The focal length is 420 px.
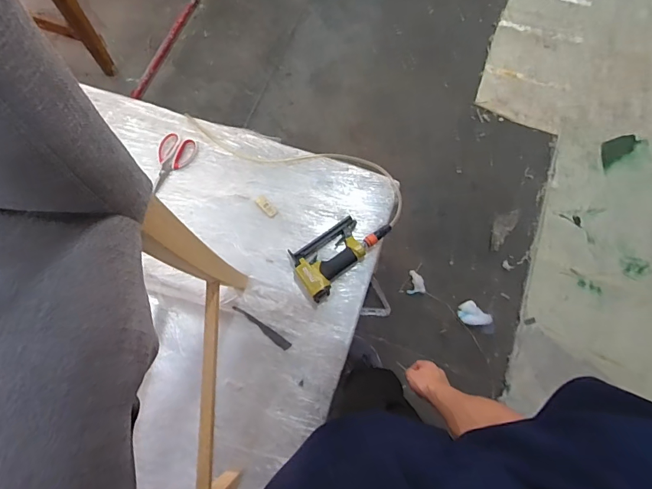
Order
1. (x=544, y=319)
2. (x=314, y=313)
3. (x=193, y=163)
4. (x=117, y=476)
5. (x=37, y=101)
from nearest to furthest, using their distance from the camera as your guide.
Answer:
(x=37, y=101)
(x=117, y=476)
(x=314, y=313)
(x=193, y=163)
(x=544, y=319)

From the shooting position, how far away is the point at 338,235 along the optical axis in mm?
1055

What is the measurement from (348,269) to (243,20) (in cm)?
177.8

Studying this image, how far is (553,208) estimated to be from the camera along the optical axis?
176.4cm

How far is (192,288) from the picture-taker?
102.3 cm

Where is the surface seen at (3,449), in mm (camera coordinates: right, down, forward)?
(-213, 135, 274)

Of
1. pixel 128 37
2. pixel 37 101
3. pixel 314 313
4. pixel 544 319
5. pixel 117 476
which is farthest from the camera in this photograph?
pixel 128 37

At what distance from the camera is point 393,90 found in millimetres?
2075

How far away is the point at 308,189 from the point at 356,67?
4.149 feet

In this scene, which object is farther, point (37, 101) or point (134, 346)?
point (134, 346)

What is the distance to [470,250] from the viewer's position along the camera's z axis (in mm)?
1736

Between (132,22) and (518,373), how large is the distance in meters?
2.341

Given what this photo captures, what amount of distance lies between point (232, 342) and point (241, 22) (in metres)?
1.868

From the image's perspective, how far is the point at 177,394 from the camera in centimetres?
94.6

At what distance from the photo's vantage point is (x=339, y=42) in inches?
84.07

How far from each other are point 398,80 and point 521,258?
104.4 cm

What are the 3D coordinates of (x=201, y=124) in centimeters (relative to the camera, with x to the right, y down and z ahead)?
(-34.1, -32.8, 112.9)

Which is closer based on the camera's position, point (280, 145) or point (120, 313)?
point (120, 313)

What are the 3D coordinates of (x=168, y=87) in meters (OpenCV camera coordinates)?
(-0.752, -0.751, 1.960)

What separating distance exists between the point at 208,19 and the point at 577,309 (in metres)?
2.196

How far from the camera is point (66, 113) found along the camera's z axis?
10.74 inches

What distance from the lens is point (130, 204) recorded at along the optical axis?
1.226 feet
